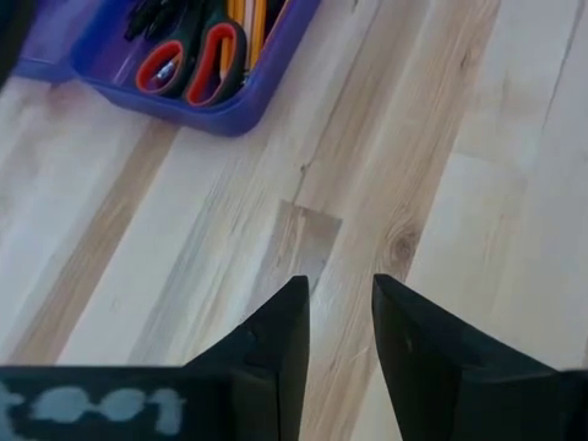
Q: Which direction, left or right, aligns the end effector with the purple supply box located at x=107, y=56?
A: Left.
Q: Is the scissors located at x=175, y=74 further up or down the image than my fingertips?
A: Up.
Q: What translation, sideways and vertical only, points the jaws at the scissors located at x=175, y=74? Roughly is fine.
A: Left: 4 inches and up: 2 inches.
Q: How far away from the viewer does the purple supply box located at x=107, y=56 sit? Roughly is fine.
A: Around 11 inches.
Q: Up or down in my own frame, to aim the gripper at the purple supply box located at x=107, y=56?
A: Up.
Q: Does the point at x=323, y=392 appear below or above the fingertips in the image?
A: Below.
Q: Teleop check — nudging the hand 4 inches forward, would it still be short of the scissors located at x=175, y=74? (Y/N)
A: Y.
